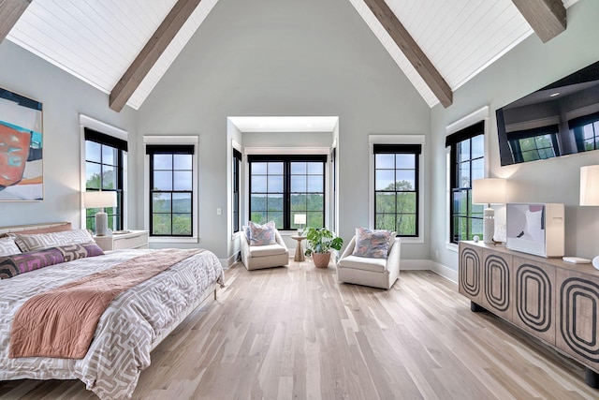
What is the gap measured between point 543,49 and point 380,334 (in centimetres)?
319

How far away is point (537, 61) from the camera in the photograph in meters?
3.07

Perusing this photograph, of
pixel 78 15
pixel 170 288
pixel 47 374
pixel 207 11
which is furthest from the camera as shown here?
pixel 207 11

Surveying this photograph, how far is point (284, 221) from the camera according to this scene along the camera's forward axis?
6914 millimetres

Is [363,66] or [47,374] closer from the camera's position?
[47,374]

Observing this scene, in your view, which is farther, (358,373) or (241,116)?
(241,116)

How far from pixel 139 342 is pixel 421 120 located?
5.34 m

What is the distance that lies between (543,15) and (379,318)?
3.28 meters

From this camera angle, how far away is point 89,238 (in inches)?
140

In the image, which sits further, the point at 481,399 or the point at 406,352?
the point at 406,352

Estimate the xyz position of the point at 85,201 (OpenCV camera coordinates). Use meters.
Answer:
(-2.81, 0.02, 4.02)

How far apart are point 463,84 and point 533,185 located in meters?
2.01

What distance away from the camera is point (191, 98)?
5473mm

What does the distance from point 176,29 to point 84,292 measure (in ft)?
13.6

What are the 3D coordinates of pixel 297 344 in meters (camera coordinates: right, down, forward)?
(-0.02, 1.27, 2.69)

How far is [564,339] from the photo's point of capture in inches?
88.2

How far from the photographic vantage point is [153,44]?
15.0 ft

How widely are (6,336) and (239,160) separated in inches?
197

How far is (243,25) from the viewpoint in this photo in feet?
17.4

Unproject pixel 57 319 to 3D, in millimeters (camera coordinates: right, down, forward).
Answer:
(-1462, 724, 1848)

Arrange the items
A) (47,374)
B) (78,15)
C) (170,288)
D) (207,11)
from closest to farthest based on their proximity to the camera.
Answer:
(47,374) → (170,288) → (78,15) → (207,11)

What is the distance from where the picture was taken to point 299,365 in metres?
2.34

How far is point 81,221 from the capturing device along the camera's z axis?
4113mm
